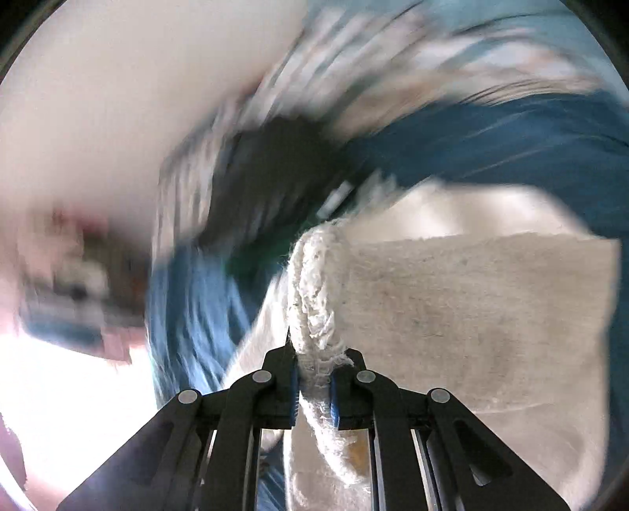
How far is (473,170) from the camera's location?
321mm

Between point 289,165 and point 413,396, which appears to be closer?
point 413,396

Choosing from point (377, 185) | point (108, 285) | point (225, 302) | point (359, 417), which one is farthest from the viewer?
point (108, 285)

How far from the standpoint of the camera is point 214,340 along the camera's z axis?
2.113ft

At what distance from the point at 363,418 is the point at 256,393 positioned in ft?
0.119

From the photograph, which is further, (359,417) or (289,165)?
(289,165)

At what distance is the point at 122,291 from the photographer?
4.800 ft

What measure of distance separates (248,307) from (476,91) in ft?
2.276

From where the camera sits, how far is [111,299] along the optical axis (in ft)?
4.501

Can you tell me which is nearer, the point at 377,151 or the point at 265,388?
the point at 265,388

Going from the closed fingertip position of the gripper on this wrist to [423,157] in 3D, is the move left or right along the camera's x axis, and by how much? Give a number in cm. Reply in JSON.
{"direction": "right", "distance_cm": 19.6}

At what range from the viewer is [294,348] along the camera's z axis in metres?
0.099

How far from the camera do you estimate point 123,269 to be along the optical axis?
1518mm

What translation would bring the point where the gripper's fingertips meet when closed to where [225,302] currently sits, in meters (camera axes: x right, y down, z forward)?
(-0.236, 0.066, 0.513)

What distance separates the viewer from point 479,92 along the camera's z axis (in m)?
0.304

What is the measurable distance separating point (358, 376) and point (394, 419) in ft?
0.078

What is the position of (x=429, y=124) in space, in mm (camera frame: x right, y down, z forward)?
(222, -264, 374)

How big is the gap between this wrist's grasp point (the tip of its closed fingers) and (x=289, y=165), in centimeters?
41.0

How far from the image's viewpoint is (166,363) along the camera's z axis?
2.800 ft

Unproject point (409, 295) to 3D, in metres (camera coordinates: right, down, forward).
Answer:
(0.086, 0.027, 0.205)

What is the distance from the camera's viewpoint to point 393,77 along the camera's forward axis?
0.409 meters

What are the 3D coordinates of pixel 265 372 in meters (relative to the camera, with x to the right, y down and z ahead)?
(-0.017, 0.039, 0.083)

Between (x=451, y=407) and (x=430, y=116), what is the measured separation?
489 mm

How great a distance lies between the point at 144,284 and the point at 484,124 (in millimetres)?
2095

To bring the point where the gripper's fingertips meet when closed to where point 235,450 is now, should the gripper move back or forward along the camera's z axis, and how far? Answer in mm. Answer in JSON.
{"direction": "back", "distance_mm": 80}

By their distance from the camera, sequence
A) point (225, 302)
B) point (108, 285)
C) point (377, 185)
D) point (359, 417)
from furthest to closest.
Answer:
1. point (108, 285)
2. point (225, 302)
3. point (377, 185)
4. point (359, 417)

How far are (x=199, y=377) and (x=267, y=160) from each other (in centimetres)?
65.5
